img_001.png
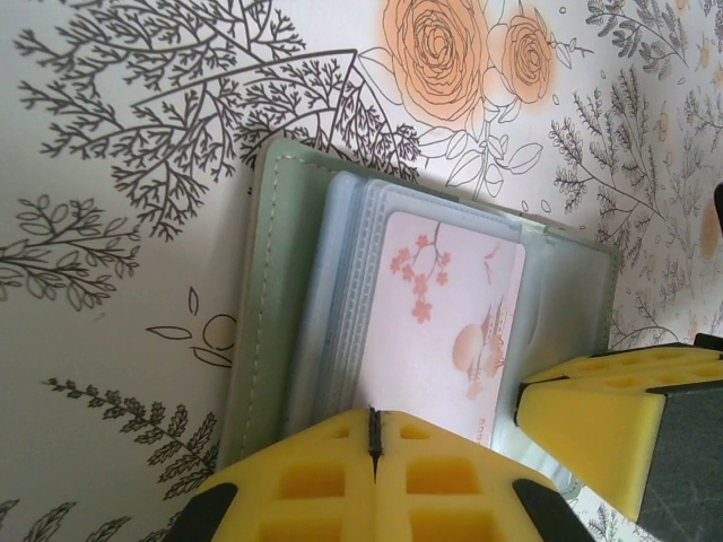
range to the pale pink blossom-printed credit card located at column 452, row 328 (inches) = 4.5
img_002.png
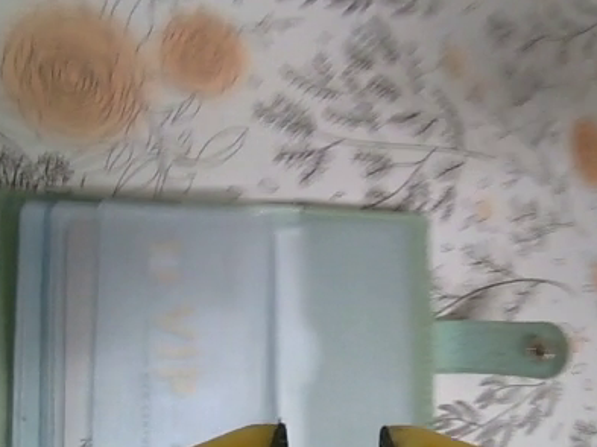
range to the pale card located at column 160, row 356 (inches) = 6.7
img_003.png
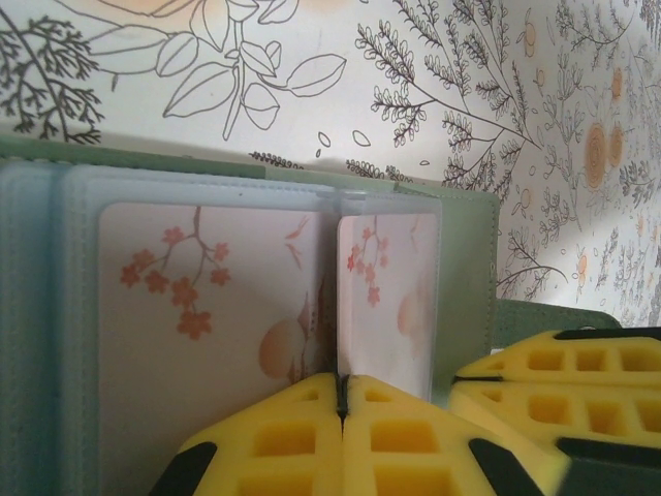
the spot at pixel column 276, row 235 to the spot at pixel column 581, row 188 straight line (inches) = 8.4
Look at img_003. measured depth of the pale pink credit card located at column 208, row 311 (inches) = 3.0
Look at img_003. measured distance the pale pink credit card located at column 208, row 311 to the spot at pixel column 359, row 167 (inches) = 2.3
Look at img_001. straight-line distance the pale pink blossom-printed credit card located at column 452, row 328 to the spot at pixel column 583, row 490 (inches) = 5.6
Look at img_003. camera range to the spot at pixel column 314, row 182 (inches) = 4.0
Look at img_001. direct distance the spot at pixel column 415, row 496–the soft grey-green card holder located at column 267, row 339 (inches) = 1.7
